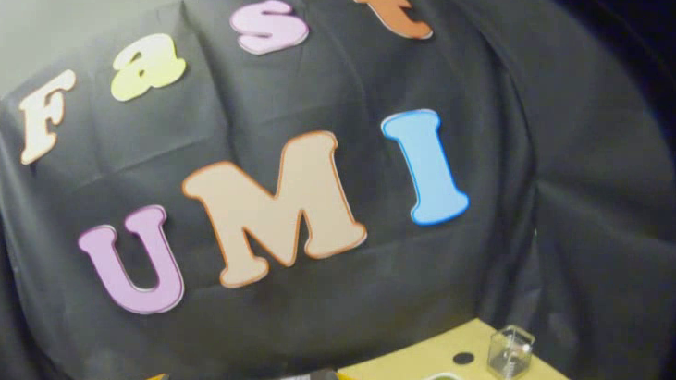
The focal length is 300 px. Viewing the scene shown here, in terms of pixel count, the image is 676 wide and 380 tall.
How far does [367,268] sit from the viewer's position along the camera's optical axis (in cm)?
69.1

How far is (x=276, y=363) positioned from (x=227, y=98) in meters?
0.777

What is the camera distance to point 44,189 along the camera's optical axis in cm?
56.9

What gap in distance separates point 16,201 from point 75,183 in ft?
0.909

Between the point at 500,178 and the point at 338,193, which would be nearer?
the point at 338,193

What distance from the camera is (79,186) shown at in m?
0.590

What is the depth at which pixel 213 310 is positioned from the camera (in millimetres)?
626

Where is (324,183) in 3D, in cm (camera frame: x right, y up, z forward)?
(-3.0, 1.7, 68.0)

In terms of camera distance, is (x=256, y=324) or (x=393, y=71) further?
(x=393, y=71)

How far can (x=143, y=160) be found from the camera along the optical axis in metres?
0.622

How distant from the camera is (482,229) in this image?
75.6 cm

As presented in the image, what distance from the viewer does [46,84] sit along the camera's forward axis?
59.5 cm

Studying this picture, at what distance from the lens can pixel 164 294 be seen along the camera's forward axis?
60.9cm

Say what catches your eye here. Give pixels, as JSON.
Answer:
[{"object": "clear glass jar", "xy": [510, 353]}]

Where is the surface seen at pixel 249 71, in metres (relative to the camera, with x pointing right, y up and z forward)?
(-0.190, 0.349, 0.686)

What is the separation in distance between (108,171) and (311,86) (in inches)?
21.95

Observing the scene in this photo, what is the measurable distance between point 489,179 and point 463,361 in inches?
20.71
